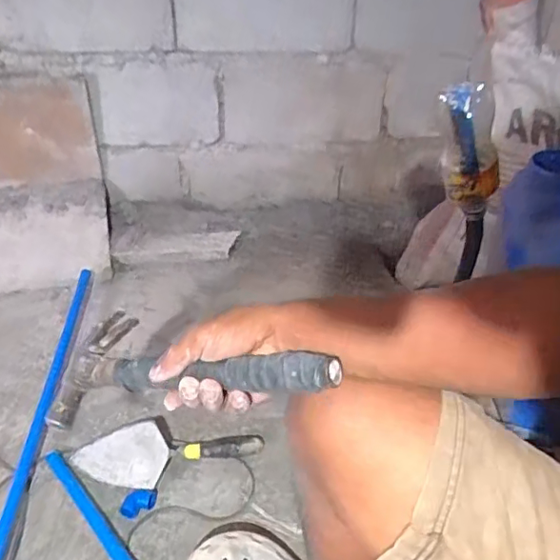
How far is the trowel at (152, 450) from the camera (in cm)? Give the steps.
Opposite edges: (70, 462), (263, 441)
Actual span across the line of sight ~ 30.9 cm
Apparent span = sqrt((263 - 70)**2 + (462 - 441)**2) = 194 px
Focal length ~ 540 px
Distance from the camera = focal length * actual span / apparent span = 540 * 30.9 / 194 = 86.0 cm
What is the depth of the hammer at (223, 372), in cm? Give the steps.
Opposite edges: (48, 413), (342, 370)
Actual span across the line of sight ~ 26.7 cm
Apparent span = sqrt((342 - 48)**2 + (413 - 370)**2) = 297 px
Distance from the camera = focal length * actual span / apparent span = 540 * 26.7 / 297 = 48.5 cm
